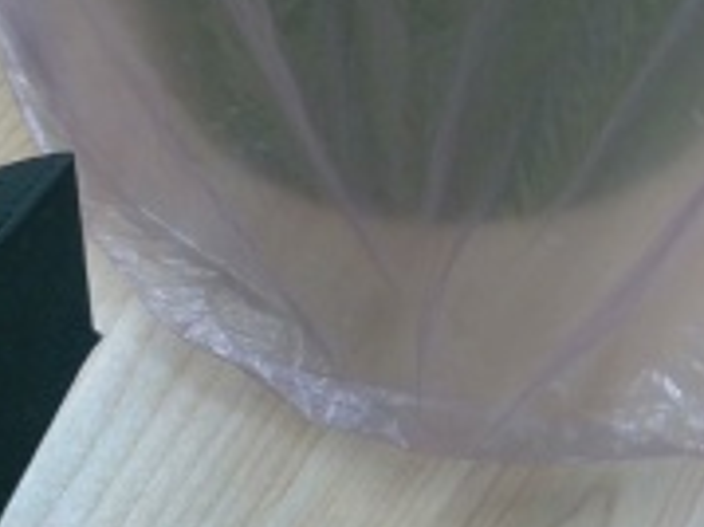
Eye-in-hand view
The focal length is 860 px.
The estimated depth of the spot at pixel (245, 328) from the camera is 0.178 metres.
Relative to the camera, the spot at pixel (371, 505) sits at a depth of 0.161 metres.
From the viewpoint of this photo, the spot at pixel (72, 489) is 0.166 metres away.
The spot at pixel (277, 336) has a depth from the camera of 0.176 metres.
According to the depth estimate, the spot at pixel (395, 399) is 0.171 metres from the camera.
